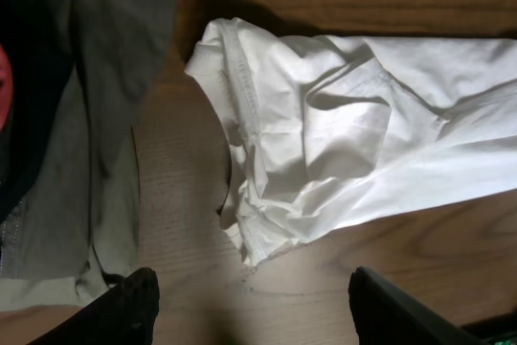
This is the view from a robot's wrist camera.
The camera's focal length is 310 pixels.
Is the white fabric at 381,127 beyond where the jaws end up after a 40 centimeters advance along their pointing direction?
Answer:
no
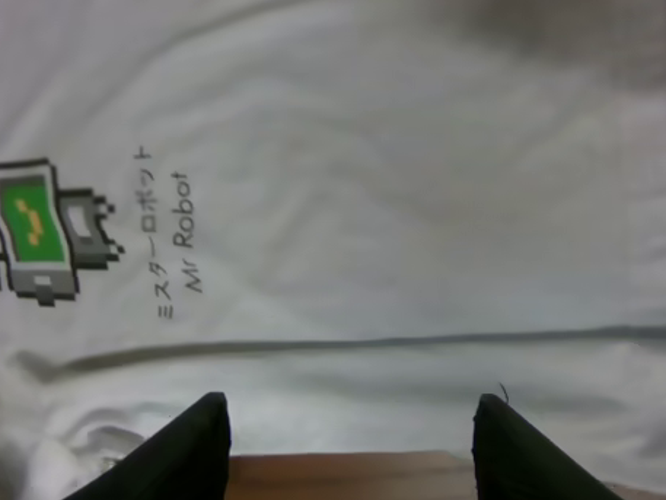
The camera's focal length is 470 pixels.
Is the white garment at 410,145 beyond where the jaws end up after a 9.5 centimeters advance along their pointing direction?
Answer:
yes
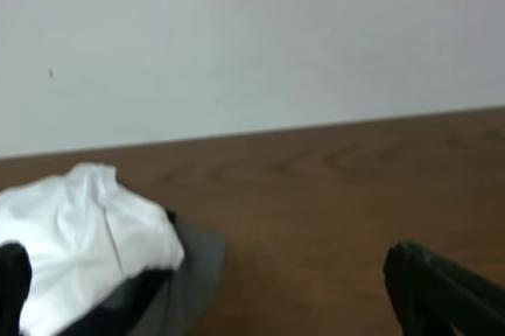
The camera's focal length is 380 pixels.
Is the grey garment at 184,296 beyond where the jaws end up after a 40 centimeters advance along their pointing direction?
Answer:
no
